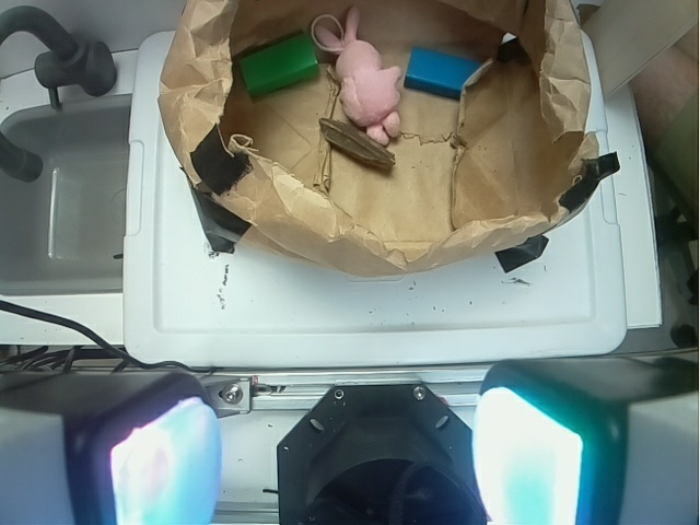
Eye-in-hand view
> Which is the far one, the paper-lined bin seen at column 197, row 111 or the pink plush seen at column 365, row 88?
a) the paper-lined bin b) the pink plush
b
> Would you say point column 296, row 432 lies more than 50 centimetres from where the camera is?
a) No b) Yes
a
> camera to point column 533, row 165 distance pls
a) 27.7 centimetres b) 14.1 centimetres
a
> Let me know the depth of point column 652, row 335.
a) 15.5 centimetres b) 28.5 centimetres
b
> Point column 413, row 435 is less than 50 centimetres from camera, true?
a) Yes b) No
a
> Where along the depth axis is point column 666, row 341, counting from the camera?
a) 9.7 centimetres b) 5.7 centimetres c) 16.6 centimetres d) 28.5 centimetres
d
